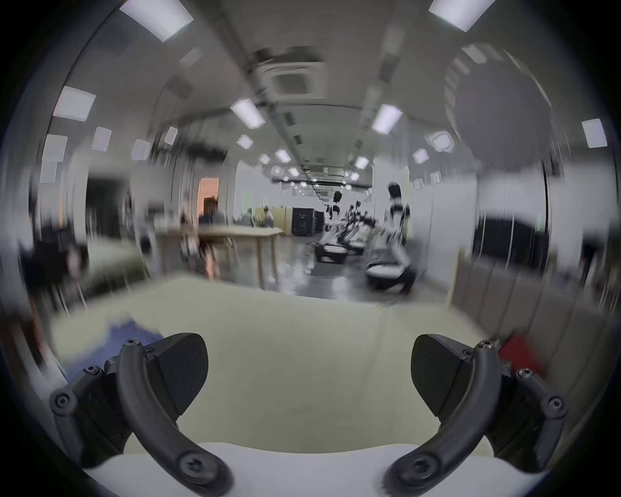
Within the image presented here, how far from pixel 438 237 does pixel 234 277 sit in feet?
11.056

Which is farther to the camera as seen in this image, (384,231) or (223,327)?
(384,231)

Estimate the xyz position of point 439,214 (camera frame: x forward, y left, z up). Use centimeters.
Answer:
(250.7, -212.1, 56.7)

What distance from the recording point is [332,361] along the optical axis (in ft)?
1.816

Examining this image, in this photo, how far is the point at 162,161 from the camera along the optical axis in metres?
5.292

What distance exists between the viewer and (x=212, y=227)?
2413 mm

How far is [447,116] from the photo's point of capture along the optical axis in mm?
3870

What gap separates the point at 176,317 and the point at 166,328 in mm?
107

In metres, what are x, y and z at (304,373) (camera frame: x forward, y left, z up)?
(0.493, 0.019, -0.390)

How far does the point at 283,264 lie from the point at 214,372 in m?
3.300

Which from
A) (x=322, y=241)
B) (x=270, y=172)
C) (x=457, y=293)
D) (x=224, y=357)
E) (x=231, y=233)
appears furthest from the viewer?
(x=270, y=172)

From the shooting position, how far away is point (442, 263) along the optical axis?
241.6cm

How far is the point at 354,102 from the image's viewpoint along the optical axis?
15.079 feet

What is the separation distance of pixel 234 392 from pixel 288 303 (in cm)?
63.2

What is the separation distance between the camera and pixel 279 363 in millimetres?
532

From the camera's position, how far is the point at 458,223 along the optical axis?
2.084 meters

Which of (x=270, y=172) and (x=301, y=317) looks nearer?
(x=301, y=317)

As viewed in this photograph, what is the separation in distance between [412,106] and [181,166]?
8909 mm

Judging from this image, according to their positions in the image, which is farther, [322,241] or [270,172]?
[270,172]

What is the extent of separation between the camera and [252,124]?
3.995 meters

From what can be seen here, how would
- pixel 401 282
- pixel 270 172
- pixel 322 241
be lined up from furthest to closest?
pixel 270 172, pixel 322 241, pixel 401 282

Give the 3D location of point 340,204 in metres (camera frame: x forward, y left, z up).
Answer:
(3.755, -0.633, 0.922)

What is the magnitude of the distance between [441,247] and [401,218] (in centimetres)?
103.8
